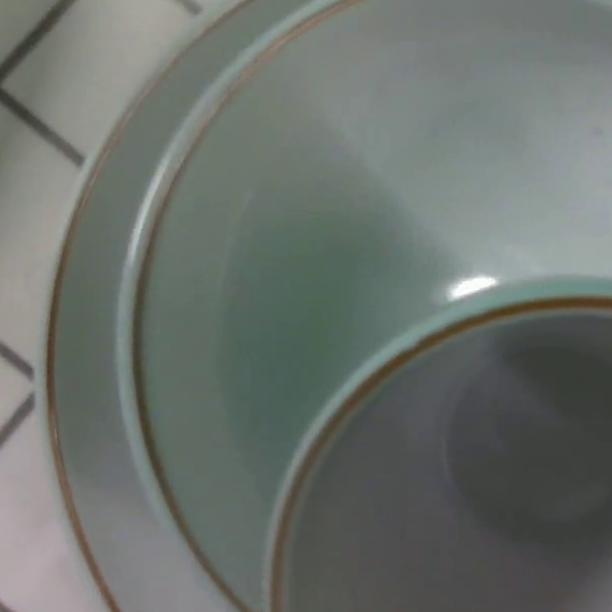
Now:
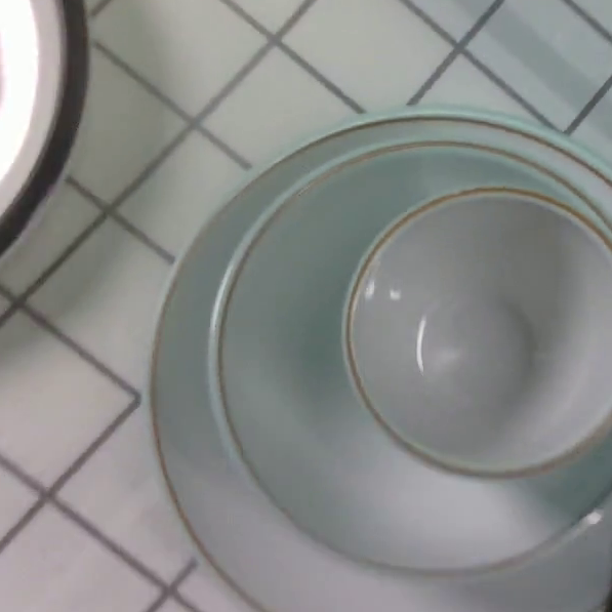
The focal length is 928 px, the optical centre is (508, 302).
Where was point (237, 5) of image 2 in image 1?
out of view
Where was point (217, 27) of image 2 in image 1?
out of view
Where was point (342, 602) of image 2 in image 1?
out of view
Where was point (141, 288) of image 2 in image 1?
[40, 213]
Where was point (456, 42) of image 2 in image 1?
out of view
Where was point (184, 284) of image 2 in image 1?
[97, 209]
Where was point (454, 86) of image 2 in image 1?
out of view
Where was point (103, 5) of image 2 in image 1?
out of view
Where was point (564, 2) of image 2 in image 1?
out of view
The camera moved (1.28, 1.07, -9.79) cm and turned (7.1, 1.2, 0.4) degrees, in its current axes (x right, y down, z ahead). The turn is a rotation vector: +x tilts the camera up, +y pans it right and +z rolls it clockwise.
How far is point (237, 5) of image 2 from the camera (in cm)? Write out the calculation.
Same point in image 1: out of view, so can't triangulate
Depth ≈ 30.5 cm
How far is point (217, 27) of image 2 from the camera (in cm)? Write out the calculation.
Same point in image 1: out of view, so can't triangulate
Depth ≈ 30.4 cm
